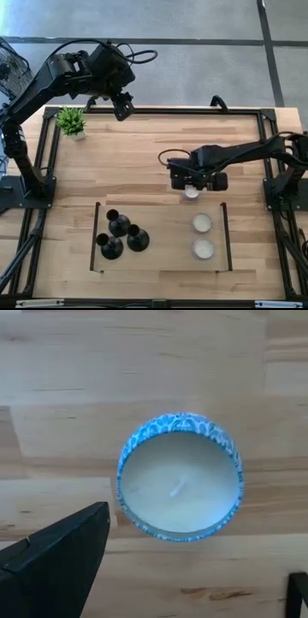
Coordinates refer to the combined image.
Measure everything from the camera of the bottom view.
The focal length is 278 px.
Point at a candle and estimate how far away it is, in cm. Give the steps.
Position in the image: (178, 477)
Opposite edges: (116, 477), (242, 477)
Span in the image = 242 - 116 = 126 px
Real span: about 6.0 cm
Depth = focal length * real span / span in the image = 278 * 6.0 / 126 = 13.2 cm
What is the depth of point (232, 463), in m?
0.131
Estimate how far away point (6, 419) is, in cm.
15.4
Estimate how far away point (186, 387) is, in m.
0.149
